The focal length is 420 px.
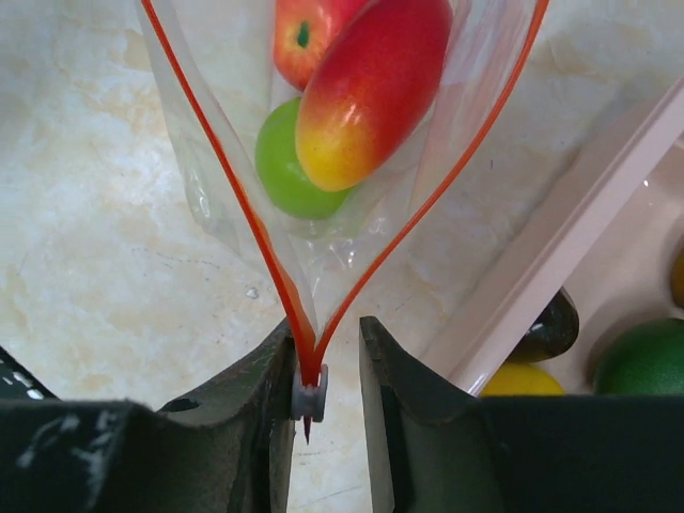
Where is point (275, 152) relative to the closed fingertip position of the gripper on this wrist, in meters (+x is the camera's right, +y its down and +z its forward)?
(-0.033, -0.079, 0.081)

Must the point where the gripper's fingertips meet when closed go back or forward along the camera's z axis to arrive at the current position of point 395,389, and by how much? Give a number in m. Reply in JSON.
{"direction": "back", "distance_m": 0.070}

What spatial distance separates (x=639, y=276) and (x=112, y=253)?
0.404 meters

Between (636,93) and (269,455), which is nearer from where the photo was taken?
(269,455)

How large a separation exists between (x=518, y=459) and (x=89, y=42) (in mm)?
395

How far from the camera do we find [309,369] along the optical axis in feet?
0.414

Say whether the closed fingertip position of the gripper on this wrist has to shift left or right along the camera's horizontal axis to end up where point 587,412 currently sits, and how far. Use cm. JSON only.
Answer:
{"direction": "right", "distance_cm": 2.3}

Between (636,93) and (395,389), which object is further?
(636,93)

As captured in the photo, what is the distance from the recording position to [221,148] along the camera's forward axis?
0.317 metres

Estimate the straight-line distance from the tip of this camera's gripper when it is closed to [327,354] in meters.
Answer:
0.181

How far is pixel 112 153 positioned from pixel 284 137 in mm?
171

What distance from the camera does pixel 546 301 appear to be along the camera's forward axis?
0.174 metres

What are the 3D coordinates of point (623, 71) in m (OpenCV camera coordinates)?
(0.213, -0.143, 0.313)

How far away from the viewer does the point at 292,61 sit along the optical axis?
254 mm

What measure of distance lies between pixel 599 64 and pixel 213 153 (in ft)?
0.985

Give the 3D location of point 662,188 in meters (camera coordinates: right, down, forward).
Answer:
(0.244, -0.054, 0.315)

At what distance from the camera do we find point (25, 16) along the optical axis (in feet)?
1.034

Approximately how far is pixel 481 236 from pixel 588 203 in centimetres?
14.3

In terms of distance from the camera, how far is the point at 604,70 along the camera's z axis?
313 millimetres

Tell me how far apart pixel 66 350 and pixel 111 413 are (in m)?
0.356

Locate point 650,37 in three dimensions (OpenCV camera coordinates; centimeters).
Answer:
(23.3, -16.7, 31.2)

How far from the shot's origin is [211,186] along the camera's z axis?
319mm

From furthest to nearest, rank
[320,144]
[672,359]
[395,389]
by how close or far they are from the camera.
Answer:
[672,359] → [320,144] → [395,389]

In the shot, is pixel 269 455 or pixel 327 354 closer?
pixel 269 455

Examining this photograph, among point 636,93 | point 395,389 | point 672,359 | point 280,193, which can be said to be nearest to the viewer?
point 395,389

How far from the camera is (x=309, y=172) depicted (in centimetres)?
20.9

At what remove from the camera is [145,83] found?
316 mm
